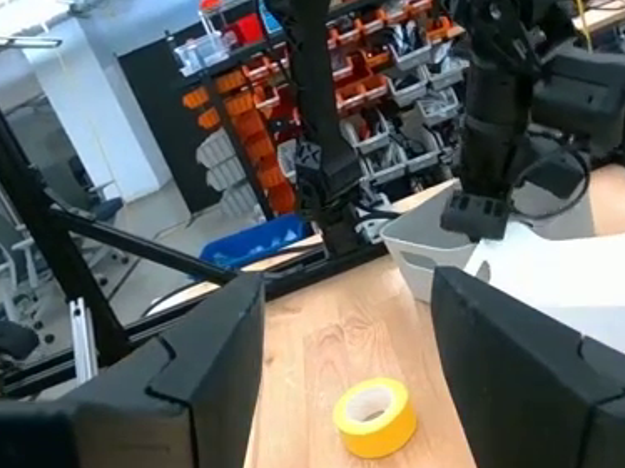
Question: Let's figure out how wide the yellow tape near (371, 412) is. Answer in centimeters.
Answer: 5.7 centimeters

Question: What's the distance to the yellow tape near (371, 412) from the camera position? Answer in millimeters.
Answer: 435 millimeters

